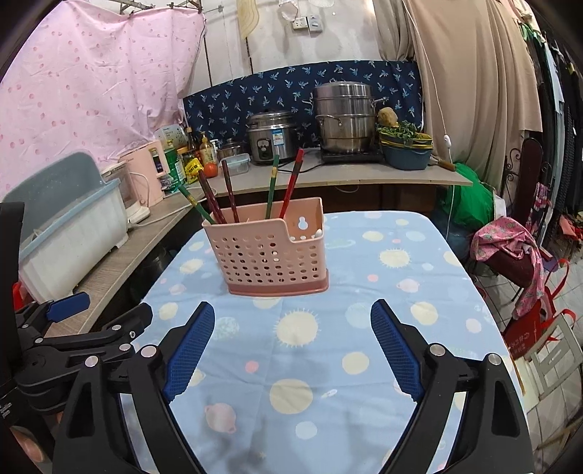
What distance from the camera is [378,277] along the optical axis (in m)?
0.38

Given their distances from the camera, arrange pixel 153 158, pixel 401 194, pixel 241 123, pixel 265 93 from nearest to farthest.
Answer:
pixel 153 158, pixel 401 194, pixel 265 93, pixel 241 123

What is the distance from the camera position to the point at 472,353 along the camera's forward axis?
0.21m

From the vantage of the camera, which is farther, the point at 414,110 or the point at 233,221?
the point at 414,110

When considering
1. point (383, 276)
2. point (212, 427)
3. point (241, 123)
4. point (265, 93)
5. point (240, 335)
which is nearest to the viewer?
point (212, 427)

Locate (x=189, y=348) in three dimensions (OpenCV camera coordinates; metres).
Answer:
(-0.042, 0.042, 0.078)

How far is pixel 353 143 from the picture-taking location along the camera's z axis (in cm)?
88.4

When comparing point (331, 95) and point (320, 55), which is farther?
point (320, 55)

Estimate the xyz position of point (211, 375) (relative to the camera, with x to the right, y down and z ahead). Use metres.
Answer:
(-0.115, 0.185, 0.268)

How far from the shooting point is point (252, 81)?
3.402 ft

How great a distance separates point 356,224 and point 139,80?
1.26 metres

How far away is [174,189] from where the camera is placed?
906 millimetres

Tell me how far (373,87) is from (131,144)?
4.263ft

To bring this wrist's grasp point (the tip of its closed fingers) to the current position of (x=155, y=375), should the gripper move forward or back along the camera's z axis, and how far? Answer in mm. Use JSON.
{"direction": "back", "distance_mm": 71}

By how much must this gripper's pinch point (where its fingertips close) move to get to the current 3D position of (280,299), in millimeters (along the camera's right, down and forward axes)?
(-22, 56, 246)

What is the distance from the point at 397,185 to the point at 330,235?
20.39 inches

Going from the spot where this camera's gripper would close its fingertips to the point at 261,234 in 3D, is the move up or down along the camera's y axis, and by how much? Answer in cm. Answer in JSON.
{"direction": "up", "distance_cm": 5.1}

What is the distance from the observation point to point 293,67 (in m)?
0.97

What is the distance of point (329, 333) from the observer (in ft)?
1.00

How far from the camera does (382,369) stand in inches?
9.52

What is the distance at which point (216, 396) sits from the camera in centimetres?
24.0

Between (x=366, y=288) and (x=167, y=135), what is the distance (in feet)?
4.26

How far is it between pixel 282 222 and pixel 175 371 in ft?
0.85

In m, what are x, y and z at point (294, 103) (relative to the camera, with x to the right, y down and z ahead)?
(0.007, -0.803, 1.107)

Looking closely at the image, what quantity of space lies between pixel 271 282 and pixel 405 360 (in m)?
0.32

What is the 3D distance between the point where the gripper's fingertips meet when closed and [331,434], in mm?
188
